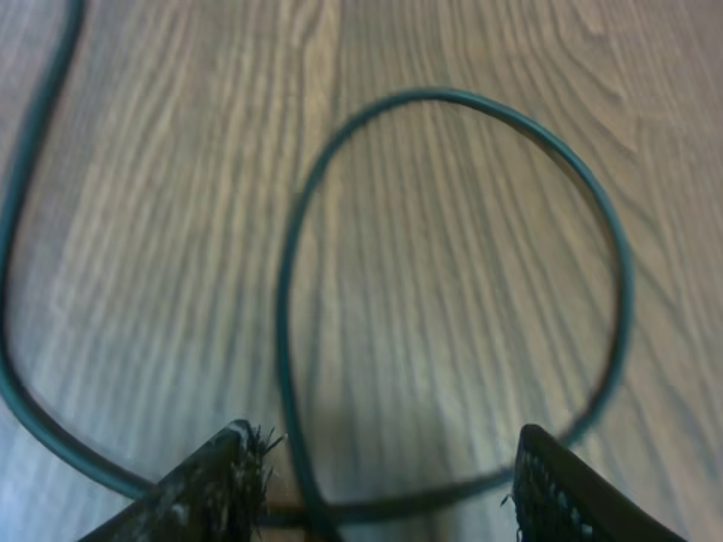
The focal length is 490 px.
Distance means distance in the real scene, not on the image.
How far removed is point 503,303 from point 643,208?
0.077 meters

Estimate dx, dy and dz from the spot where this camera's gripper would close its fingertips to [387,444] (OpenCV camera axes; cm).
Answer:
(0.1, 1.1, 3.4)

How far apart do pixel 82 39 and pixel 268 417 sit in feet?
0.442

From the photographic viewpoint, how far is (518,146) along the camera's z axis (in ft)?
0.589

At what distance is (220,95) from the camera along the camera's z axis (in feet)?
0.536

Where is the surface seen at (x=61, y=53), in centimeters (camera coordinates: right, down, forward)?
(-9.4, -6.8, 15.8)

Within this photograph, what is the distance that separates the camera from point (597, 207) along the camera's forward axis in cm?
17.4

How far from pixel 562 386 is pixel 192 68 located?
157 mm

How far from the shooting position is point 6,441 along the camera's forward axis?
11.4cm

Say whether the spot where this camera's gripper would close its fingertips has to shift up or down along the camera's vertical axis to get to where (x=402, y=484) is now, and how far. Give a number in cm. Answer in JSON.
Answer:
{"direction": "down", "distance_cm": 2.0}

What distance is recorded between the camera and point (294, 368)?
132 millimetres

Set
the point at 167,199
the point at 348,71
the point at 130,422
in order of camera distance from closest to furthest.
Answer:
the point at 130,422
the point at 167,199
the point at 348,71

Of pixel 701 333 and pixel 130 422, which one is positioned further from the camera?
pixel 701 333

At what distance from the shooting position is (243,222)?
5.77 inches

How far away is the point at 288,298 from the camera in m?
0.139

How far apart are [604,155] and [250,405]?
0.523 feet

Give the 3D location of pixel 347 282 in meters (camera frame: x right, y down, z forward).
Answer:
(-0.004, 0.003, 0.145)

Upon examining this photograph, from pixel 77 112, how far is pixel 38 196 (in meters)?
0.030

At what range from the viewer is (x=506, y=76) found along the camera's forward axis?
0.194 meters

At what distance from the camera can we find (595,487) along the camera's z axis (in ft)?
0.214

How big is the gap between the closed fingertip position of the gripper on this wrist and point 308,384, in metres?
0.042

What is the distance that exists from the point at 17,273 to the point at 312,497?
9.4cm

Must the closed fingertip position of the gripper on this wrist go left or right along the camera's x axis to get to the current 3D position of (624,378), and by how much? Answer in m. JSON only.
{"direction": "right", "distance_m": 0.077}

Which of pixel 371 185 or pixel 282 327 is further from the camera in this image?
pixel 371 185

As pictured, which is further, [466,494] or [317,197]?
[317,197]

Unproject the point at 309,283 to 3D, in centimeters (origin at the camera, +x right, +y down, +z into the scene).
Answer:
(-1.5, 0.4, 14.3)

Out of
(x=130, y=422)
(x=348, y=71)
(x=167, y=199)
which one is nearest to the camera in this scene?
(x=130, y=422)
